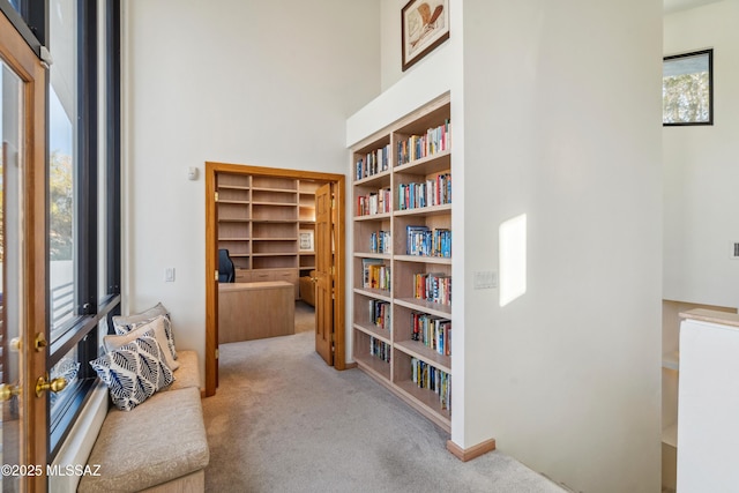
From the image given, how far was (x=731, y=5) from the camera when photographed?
3.90 meters

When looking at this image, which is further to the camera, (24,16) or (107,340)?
(107,340)

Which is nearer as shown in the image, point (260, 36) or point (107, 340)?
point (107, 340)

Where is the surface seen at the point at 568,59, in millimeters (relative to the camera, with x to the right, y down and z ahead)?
(1517, -1425, 2662)

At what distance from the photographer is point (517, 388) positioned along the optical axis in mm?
2430

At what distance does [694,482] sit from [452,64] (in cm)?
256

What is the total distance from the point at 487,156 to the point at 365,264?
1944 mm

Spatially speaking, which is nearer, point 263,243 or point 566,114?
point 566,114

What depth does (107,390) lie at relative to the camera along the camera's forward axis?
80.7 inches

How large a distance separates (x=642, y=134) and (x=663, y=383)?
364cm

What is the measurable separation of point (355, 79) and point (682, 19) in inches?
161

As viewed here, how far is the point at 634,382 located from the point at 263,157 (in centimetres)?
400

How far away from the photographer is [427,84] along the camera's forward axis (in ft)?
8.36

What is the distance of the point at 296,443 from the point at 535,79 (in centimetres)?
305

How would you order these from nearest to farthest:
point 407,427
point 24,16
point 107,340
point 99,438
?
point 24,16 < point 99,438 < point 107,340 < point 407,427

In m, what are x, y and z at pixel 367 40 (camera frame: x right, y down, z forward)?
(-0.02, -2.41, 4.09)

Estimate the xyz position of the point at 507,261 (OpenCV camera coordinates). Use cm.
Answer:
(94, 10, 238)

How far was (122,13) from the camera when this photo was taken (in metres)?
2.93

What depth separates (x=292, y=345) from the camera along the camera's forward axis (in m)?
4.68

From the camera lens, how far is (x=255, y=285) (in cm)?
508

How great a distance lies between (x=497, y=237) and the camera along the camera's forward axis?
92.0 inches

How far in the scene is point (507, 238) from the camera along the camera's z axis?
238 cm

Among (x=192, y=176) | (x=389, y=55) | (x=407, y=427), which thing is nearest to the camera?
(x=407, y=427)
